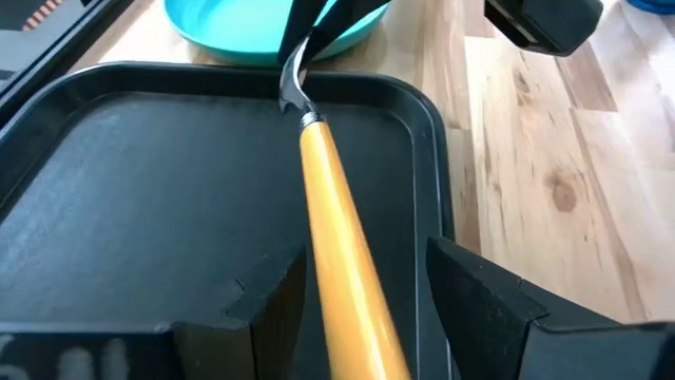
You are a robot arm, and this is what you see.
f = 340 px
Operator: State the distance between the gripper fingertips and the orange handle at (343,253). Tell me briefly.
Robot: Looks like 3.2 centimetres.
